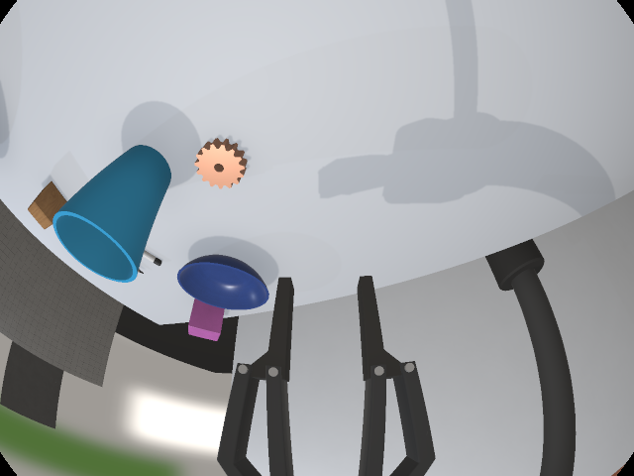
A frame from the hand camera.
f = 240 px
The spot at [252, 287] is how far from the camera? I need it in cm.
26.7 cm

Please tell me whether the gear @ [224, 157] or the bowl @ [223, 283] is farther from the camera.
the bowl

Which sits in front relative to the camera, the cup @ [115, 213] or the spot at [167, 237]?
the cup @ [115, 213]

What distance separates the block @ [205, 320] from the camera? I need it in cm.
29.7 cm

Is the spot at [60, 262] nearer the camera than the spot at [321, 94] is?
no

Of the spot at [103, 188] and the spot at [226, 116], which sits deeper in the scene?
the spot at [226, 116]

depth from camera for the spot at [170, 140]
I need it in cm.
13.6 cm

How far is the cup @ [115, 213] to the gear @ [224, 157]? I need it in cm.
7.7 cm

